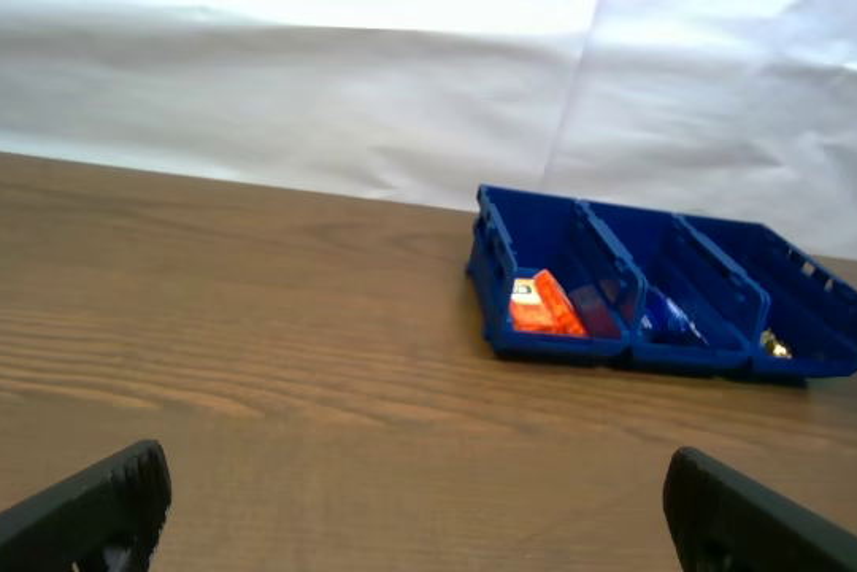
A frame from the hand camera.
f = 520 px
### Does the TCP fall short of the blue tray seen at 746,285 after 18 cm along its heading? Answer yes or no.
yes

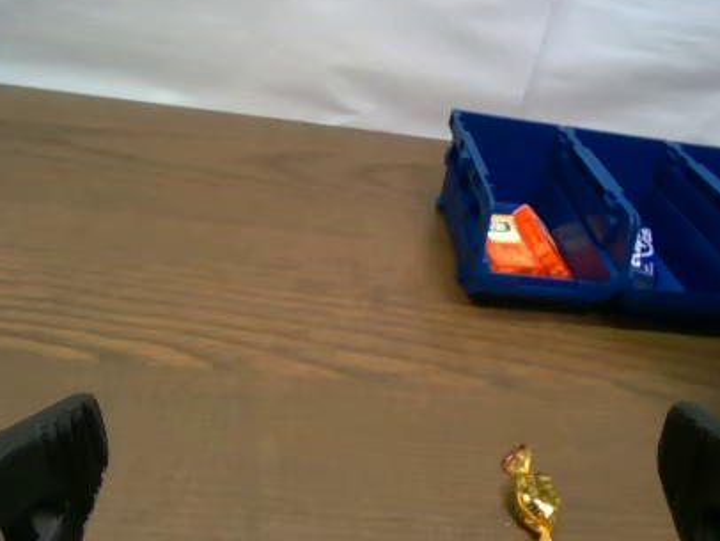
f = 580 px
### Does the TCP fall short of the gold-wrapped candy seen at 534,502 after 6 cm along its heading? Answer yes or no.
yes

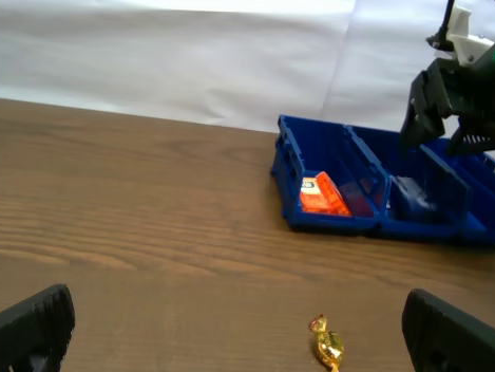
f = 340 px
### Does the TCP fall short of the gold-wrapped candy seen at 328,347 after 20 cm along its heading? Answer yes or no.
no

